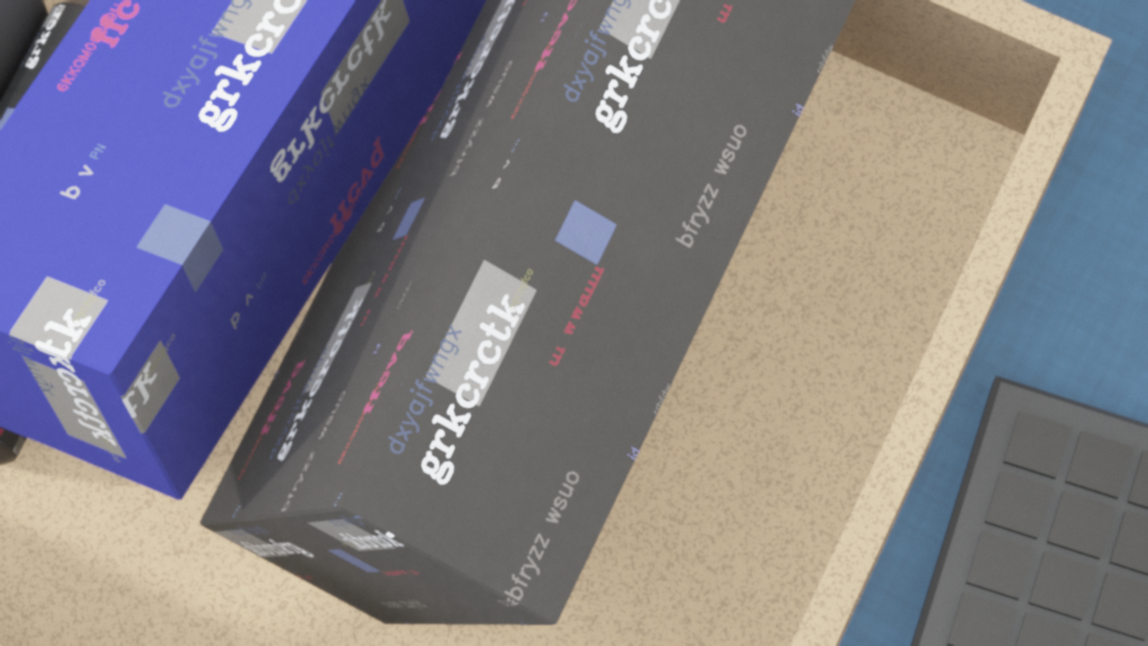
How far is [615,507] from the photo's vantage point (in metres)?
0.989

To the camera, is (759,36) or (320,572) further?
(320,572)

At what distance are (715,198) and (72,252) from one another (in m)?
0.170

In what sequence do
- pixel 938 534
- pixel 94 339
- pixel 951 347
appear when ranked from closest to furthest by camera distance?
pixel 94 339
pixel 951 347
pixel 938 534

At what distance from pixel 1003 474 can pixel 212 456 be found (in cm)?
23.5

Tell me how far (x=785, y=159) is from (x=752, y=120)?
14.5cm

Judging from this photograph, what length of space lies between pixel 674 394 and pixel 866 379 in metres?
0.058

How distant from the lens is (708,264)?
0.865 metres

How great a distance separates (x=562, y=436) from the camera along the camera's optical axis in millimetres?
847

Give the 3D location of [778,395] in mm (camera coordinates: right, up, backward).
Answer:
(61, -22, -997)

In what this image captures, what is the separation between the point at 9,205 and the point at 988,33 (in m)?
0.283

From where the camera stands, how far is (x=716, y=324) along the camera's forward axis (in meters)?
1.003

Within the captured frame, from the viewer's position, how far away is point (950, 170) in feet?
3.331

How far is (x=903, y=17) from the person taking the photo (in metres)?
0.974

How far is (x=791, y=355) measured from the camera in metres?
1.000

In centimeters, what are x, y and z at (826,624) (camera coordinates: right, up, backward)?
(6.9, -8.2, -90.6)

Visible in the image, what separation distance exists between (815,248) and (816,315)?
0.021 meters

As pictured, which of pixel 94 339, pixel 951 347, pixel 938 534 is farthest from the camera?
pixel 938 534

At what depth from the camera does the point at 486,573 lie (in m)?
0.837

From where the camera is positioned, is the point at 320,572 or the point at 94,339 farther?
the point at 320,572

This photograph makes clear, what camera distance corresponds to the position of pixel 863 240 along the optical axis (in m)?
1.010

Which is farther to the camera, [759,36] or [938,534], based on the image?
[938,534]

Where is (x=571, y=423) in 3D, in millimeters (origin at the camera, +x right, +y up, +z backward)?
(-1, -25, -848)
